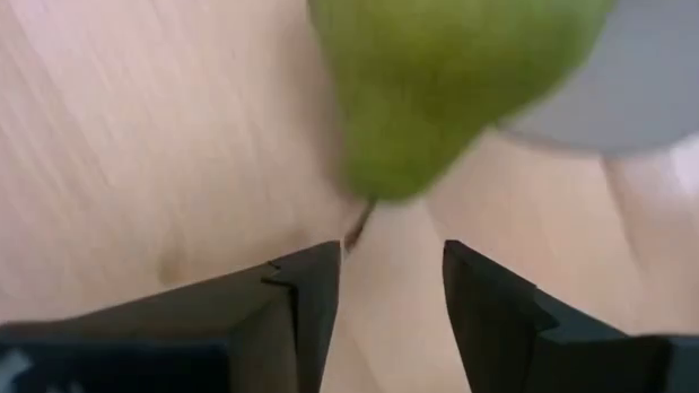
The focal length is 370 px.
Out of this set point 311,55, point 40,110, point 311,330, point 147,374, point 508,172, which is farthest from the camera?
point 508,172

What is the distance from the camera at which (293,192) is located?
0.122 meters

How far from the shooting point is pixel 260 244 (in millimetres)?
119

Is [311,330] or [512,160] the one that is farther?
[512,160]

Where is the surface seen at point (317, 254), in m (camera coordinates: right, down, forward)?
(-0.008, 0.014, 0.087)

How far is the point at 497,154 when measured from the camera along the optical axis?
0.486 ft

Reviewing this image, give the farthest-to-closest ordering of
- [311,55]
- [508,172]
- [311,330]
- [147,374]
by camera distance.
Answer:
[508,172], [311,55], [311,330], [147,374]

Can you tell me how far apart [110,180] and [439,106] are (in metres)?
0.092

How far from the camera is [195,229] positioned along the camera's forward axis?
0.362 ft

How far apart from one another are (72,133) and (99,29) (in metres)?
0.032

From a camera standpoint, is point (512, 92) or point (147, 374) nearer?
point (147, 374)

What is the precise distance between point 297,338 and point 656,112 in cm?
20.9

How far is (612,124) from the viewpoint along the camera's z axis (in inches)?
6.64

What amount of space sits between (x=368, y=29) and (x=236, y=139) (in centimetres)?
6.0

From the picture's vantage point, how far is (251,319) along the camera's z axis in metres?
0.045

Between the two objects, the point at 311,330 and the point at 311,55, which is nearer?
the point at 311,330

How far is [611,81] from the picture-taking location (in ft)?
0.555

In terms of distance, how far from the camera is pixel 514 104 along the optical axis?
0.086m

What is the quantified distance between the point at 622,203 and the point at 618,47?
0.245ft

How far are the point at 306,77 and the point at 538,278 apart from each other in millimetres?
124

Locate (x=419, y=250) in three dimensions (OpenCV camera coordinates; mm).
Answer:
(26, 20, 136)

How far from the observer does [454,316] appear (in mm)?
90

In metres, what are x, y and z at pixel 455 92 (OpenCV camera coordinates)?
(0.024, -0.024, 0.082)
